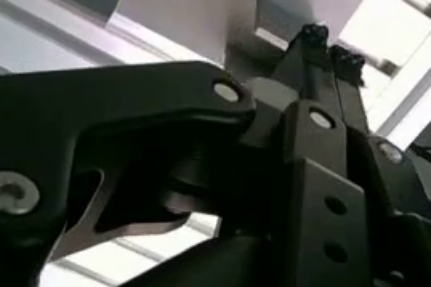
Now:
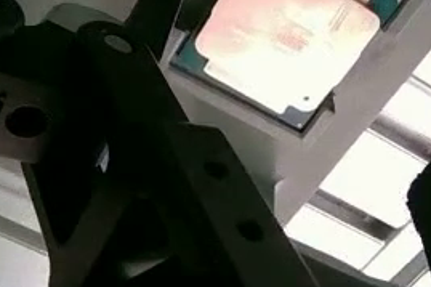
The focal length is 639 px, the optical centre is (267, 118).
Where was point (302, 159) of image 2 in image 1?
[334, 1]
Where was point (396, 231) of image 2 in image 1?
[399, 68]
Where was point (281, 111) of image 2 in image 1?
out of view
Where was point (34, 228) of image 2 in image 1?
hidden
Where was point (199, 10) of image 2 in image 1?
out of view
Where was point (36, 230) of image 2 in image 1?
hidden
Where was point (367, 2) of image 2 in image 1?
out of view
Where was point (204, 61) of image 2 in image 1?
out of view
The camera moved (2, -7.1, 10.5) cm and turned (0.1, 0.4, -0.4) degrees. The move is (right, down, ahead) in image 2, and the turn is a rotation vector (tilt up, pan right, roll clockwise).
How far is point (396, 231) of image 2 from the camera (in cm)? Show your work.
Same point in image 1: (399, 68)
Lens distortion: small
Corrected for the turn = (399, 68) rotated by (-0.1, -0.4, 0.4) degrees = (395, 70)
Shift in y = 70 - 231 = -161 px
Pixels from centre = 70 - 118 = -48 px
Depth = (focal length * move down - pixels from centre * move ahead) / shift = (639 * (-7.1) - (-48) * 10.5) / (-161) = (-4536.9 - (-504)) / (-161) = -4032.9 / (-161) = 25.0 cm
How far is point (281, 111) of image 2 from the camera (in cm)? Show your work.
Same point in image 1: out of view, so can't triangulate
Estimated depth: about 19.9 cm
